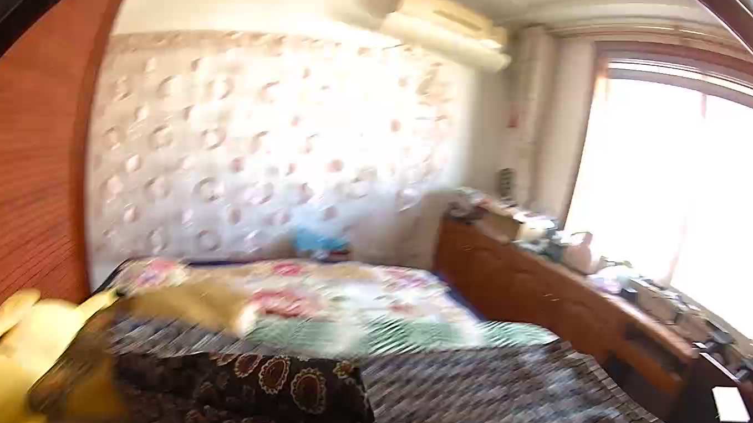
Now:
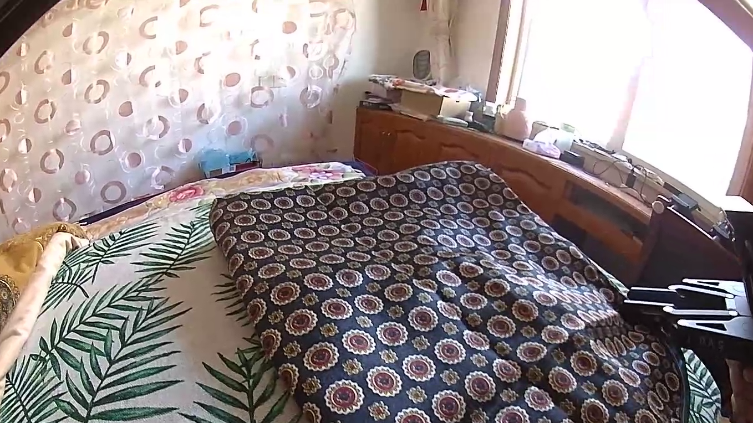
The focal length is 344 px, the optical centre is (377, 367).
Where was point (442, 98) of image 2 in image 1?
[520, 224]
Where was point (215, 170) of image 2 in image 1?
[307, 251]
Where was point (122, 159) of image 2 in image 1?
[223, 212]
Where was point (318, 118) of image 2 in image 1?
[406, 221]
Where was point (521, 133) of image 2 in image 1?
[586, 265]
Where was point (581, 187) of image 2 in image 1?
[633, 325]
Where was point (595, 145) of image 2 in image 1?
[649, 281]
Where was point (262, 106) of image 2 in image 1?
[359, 197]
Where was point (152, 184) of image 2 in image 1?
[245, 245]
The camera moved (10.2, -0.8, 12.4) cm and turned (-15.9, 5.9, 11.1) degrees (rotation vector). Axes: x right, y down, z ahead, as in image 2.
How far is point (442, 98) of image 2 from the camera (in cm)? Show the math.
Match in image 1: (520, 224)
Lens distortion: too large to triangulate
Estimated depth ~ 123.1 cm
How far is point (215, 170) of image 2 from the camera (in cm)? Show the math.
Match in image 1: (307, 251)
Lens distortion: too large to triangulate
Estimated depth ~ 140.7 cm
